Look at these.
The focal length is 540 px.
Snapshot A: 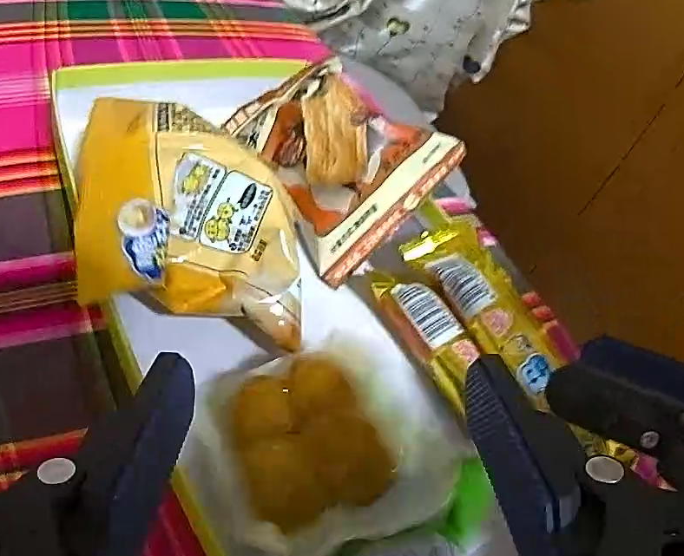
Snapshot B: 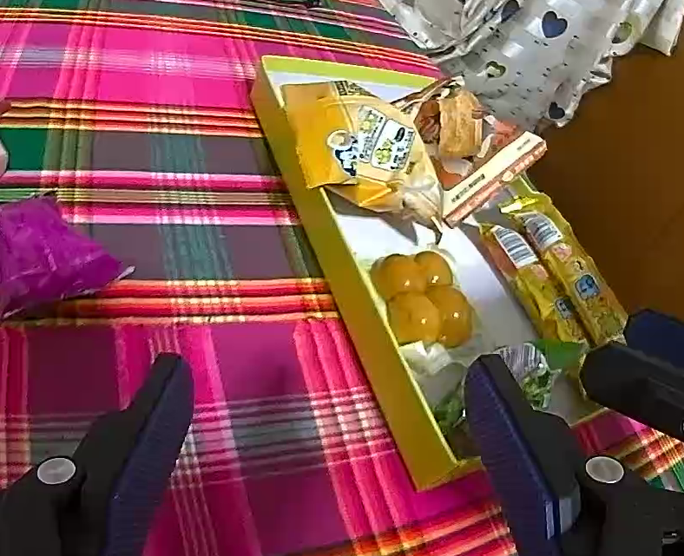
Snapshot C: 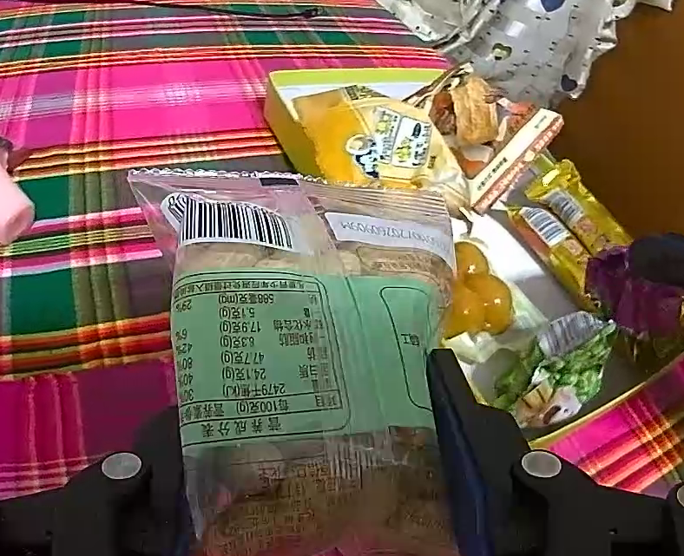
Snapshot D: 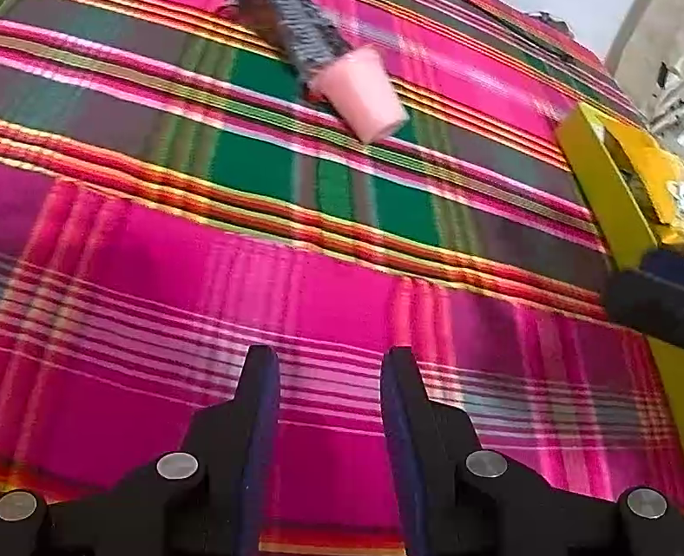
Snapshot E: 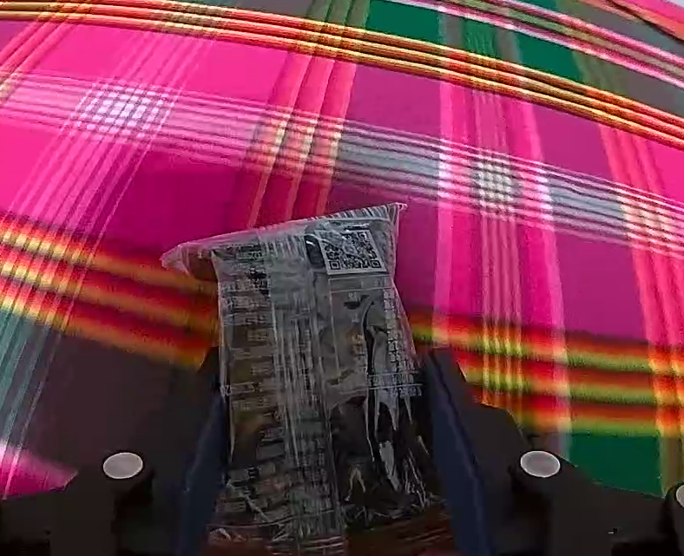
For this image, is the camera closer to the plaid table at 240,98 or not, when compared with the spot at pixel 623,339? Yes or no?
No
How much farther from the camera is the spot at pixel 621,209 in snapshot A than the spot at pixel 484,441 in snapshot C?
73.2 cm
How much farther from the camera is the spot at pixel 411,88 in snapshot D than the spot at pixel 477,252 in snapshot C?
6.0 cm
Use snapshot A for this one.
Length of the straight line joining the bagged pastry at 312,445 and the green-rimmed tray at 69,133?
About 15.8 cm
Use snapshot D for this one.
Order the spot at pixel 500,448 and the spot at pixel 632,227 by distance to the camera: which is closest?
The spot at pixel 500,448
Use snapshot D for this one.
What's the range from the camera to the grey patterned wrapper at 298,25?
About 28.0 cm
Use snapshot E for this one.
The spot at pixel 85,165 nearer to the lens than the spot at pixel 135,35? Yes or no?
Yes
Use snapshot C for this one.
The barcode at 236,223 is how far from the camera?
About 10.6 cm
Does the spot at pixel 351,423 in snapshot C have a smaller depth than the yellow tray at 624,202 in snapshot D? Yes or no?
Yes
